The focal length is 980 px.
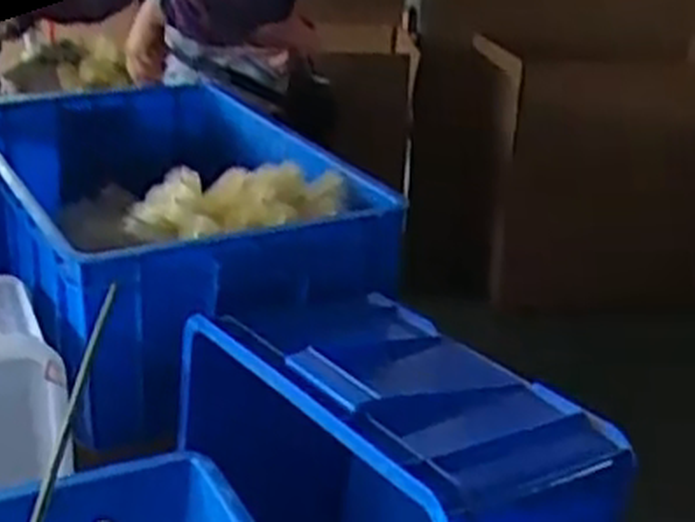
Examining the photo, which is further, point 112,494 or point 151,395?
point 151,395

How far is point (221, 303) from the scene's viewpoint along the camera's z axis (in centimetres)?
98.4

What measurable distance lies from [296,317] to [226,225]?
156 millimetres

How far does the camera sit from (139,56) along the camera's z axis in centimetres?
149.8

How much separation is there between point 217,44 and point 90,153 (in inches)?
9.99

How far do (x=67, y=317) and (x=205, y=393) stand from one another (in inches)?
7.01

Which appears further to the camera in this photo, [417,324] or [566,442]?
[417,324]

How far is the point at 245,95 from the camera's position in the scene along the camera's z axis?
1.564 meters

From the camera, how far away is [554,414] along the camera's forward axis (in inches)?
34.62

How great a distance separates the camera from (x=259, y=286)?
101.4 cm

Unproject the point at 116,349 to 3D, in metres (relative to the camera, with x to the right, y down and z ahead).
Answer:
(-0.232, 0.089, 0.983)

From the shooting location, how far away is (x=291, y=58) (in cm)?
151.3

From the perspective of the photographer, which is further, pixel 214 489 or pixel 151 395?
pixel 151 395

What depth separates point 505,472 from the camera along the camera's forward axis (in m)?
0.807

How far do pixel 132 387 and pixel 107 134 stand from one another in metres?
0.475

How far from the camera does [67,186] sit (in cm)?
137.2

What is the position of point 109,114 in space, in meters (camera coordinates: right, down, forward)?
(-0.329, -0.202, 1.350)

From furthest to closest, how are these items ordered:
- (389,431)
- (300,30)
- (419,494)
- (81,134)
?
(300,30), (81,134), (389,431), (419,494)

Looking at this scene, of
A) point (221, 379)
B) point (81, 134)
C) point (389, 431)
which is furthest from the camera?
point (81, 134)

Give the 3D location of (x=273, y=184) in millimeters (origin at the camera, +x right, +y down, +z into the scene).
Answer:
(-82, -85, 1095)

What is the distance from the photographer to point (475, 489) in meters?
0.779

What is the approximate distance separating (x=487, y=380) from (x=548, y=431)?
0.083m

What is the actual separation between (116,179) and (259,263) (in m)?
0.421
